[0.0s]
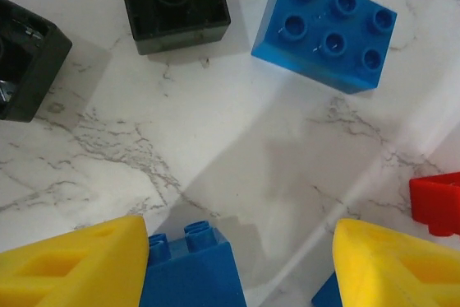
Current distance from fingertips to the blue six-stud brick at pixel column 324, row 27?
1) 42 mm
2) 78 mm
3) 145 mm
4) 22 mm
2
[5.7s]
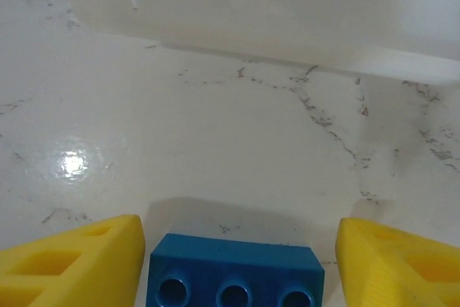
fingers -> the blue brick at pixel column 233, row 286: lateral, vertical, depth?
2 mm to the left / 4 mm down / 15 mm back
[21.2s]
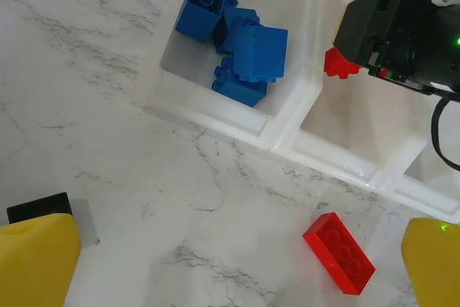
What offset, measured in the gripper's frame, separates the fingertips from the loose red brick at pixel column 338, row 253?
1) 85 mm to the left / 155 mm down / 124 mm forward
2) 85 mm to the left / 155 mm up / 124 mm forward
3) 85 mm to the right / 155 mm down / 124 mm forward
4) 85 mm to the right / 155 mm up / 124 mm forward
3
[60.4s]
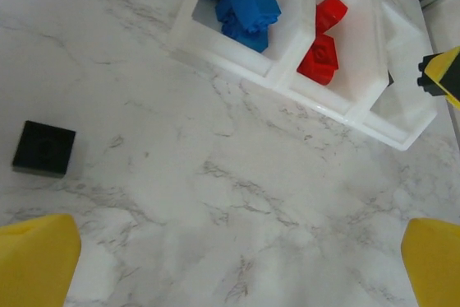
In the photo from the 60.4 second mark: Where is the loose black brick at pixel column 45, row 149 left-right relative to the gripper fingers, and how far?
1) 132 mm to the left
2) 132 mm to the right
1
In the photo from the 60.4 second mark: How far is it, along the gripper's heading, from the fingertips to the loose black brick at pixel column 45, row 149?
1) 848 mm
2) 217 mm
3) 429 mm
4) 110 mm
4
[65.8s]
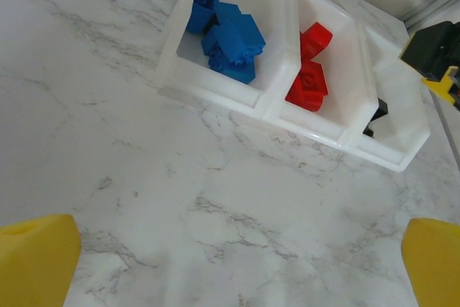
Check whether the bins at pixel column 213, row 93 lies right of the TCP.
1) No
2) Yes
1
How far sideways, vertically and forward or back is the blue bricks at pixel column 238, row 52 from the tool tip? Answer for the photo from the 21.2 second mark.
3 mm to the left / 0 mm up / 192 mm forward
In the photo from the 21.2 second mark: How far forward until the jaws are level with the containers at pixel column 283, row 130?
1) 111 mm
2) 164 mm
2
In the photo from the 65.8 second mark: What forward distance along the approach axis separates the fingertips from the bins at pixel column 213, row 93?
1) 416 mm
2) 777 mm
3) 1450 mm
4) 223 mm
4
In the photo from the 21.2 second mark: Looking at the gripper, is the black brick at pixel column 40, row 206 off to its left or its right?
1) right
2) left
2
